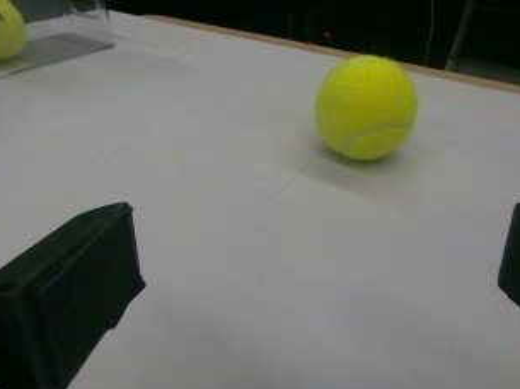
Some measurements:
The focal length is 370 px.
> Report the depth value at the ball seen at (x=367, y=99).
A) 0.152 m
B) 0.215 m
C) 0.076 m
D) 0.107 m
B) 0.215 m
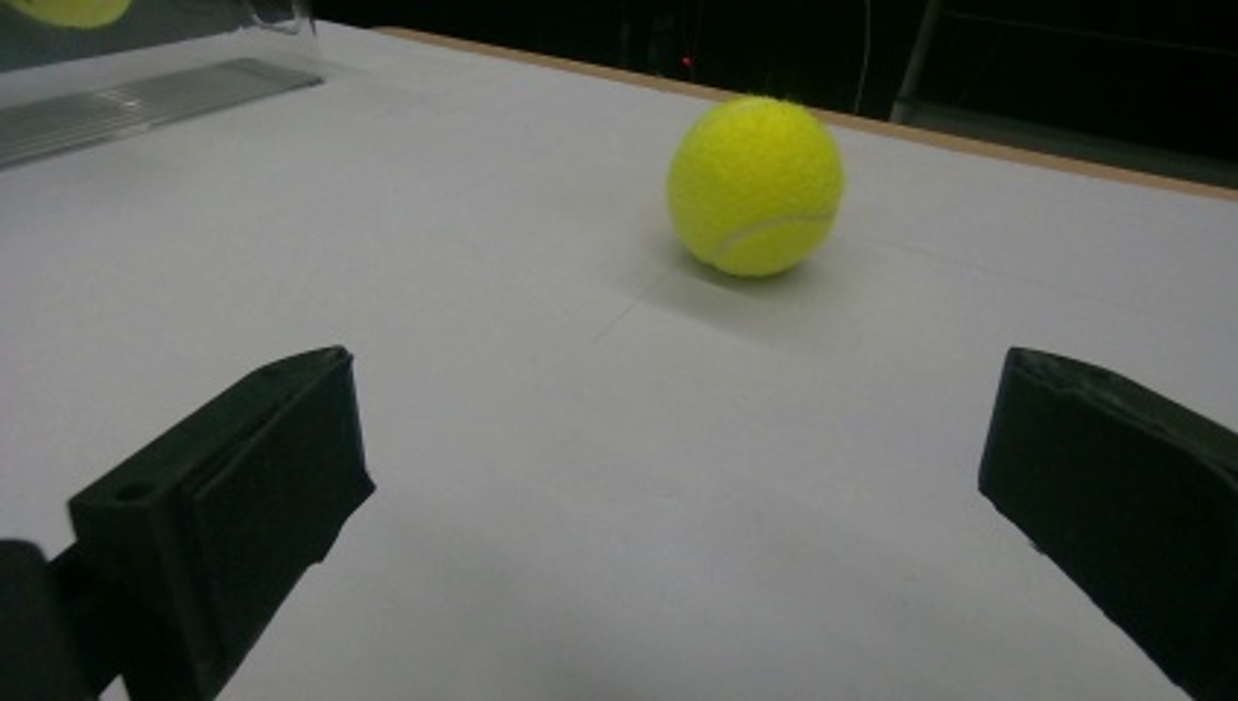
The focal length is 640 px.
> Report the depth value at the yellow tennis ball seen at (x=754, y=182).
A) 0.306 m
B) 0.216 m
B) 0.216 m
